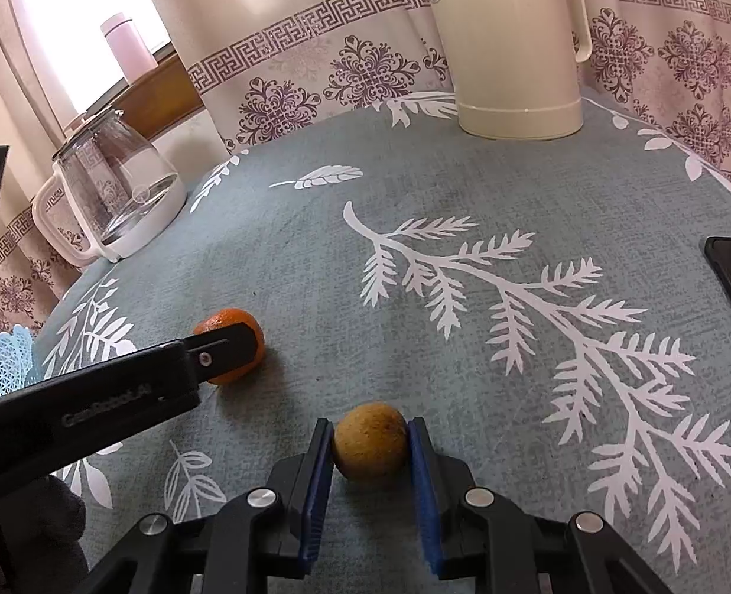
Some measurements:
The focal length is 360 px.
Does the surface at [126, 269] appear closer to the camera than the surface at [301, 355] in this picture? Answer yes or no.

no

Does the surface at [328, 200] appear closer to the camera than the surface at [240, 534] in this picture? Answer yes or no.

no

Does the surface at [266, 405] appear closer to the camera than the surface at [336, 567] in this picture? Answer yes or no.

no

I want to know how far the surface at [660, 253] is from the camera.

14.4 cm

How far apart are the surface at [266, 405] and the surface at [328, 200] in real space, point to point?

17.2 cm

